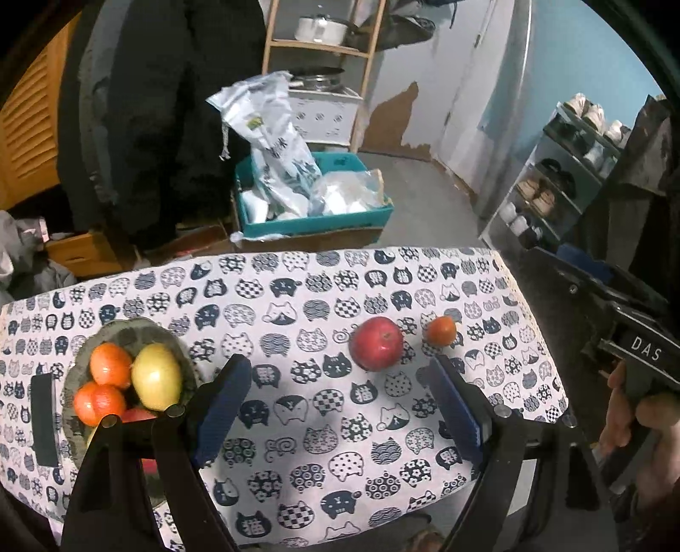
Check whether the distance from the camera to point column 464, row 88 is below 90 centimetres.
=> nope
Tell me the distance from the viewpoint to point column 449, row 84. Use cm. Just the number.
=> 123.2
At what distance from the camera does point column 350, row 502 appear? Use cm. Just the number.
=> 22.0
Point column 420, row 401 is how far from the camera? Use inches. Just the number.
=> 13.1
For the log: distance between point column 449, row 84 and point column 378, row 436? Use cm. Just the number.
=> 193.0
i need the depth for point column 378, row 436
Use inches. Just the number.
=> 11.5
